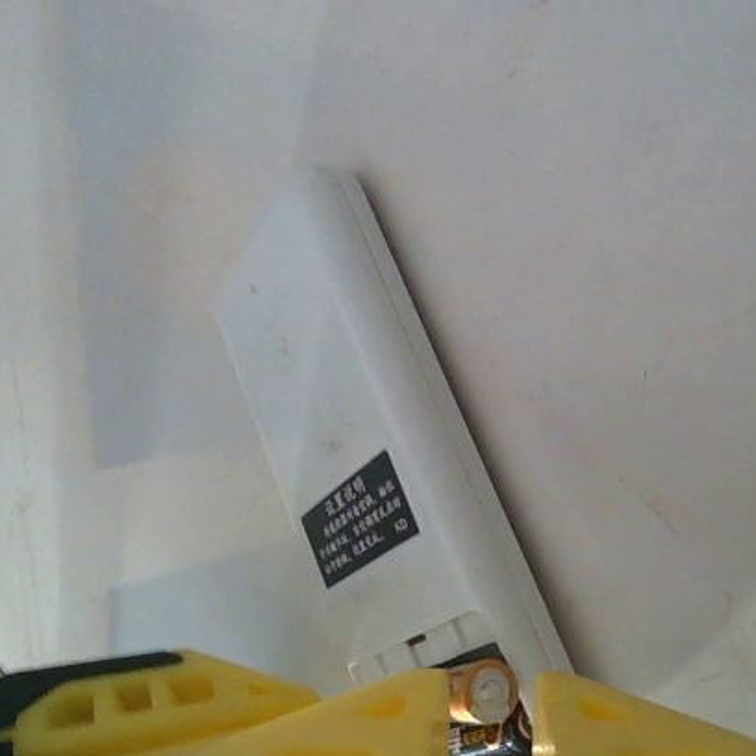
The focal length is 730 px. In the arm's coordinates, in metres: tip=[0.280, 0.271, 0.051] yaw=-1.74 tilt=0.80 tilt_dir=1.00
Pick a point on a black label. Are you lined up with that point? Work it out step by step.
Black label: at (364, 519)
Going straight down, the gripper lands at: (657, 612)
Gap right in the image ≈ -0.055 m
Gap up in the image ≈ 0.009 m
Image right, in the arm's axes = (cos(yaw), sin(yaw)) = (cos(-1.74), sin(-1.74)) = (-0.168, -0.986)
Image up, in the arm's axes = (-sin(yaw), cos(yaw)) = (0.986, -0.168)
Move = gap right * image right + gap up * image up = -0.055 * (-0.168, -0.986) + 0.009 * (0.986, -0.168) = (0.018, 0.053) m
Target = tip + move = (0.280, 0.271) + (0.018, 0.053) = (0.298, 0.324) m
Length of the move = sqrt(0.018^2 + 0.053^2) = 0.056 m
Lined up (within 0.02 m)? 0.056 >= 0.02, so no
